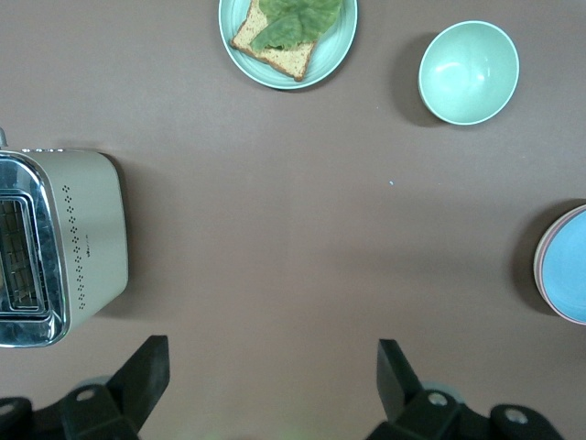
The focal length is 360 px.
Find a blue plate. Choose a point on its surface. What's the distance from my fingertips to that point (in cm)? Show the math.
Where the fingertips would meet: at (273, 358), depth ≈ 16.4 cm
Blue plate: at (568, 266), depth ≈ 55.8 cm
Ahead = object depth - fingertip depth = 55.8 - 16.4 = 39.4 cm
Right of the fingertips ≈ 44.2 cm
Down from the fingertips ≈ 0.5 cm
Total distance = sqrt(ahead^2 + right^2 + down^2) = sqrt(39.4^2 + 44.2^2 + 0.5^2) = 59.2 cm
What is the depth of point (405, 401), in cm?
11.2
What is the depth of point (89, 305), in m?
0.499
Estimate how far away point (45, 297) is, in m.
0.449
